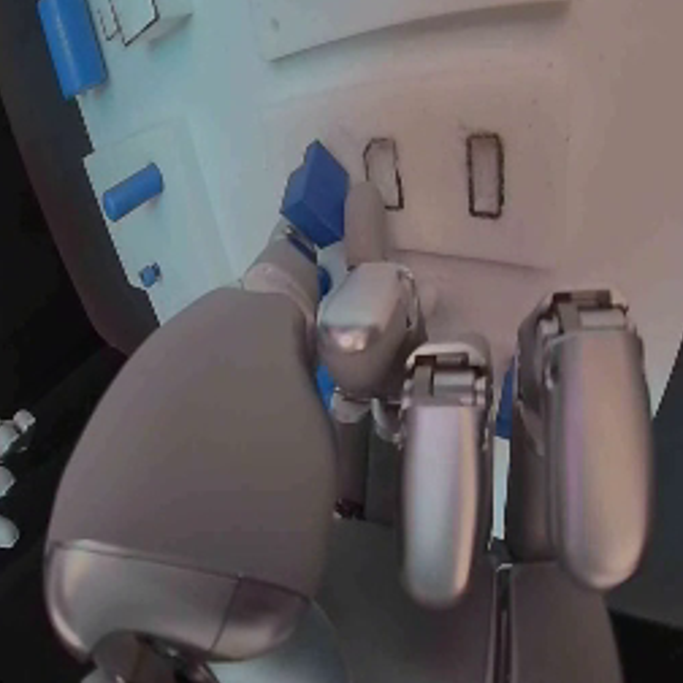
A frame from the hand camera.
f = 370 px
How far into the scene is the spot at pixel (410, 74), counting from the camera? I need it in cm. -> About 11.1 centimeters from the camera.
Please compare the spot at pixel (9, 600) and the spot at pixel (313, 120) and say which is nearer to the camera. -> I'd say the spot at pixel (313, 120).
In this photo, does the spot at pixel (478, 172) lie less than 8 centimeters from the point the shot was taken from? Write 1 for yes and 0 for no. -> 0
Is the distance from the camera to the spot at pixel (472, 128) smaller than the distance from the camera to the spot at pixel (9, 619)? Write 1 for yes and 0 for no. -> 1
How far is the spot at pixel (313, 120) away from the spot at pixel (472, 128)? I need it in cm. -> They're about 6.2 centimeters apart.
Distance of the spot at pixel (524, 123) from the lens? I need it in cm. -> About 9.9 centimeters from the camera.
